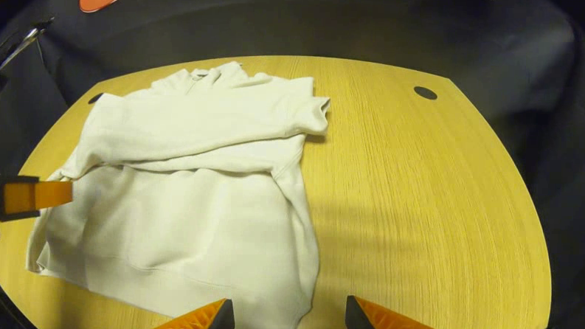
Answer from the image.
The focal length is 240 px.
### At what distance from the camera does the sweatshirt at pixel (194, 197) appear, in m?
0.241 metres.

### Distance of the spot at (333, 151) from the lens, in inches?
12.4 inches.

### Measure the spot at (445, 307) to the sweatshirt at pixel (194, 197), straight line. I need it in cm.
30.6 centimetres.

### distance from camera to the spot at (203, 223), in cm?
22.5 centimetres.

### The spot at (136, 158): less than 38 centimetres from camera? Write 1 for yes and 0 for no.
1

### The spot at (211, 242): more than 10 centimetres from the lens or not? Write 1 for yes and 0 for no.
1

